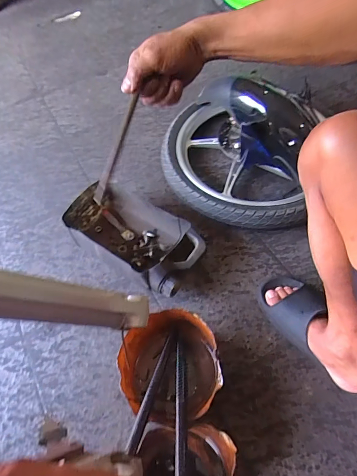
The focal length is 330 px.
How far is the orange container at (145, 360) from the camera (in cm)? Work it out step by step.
Opposite edges: (170, 309), (170, 425)
Physical size ≈ 22.3 cm
Apparent size = 425 − 309 = 116 px
Distance from the camera = focal length × physical size ÷ apparent size = 330 × 22.3 ÷ 116 = 63.4 cm
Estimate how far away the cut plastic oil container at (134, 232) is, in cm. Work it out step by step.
Opposite edges: (76, 197), (191, 266)
Physical size ≈ 32.6 cm
Apparent size = √((191 − 76)² + (266 − 197)²) = 134 px
Distance from the camera = focal length × physical size ÷ apparent size = 330 × 32.6 ÷ 134 = 80.3 cm
